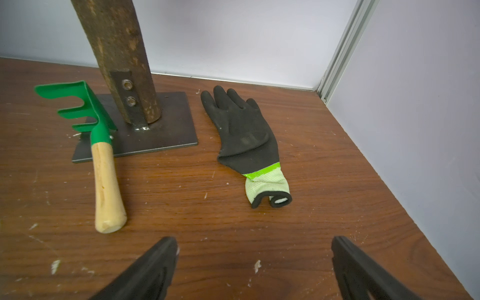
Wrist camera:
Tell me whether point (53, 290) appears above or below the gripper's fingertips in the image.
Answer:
below
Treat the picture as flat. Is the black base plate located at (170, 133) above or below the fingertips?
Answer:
above
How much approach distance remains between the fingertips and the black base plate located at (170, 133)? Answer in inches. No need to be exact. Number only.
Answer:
7
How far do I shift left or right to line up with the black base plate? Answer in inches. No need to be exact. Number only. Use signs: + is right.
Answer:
-5
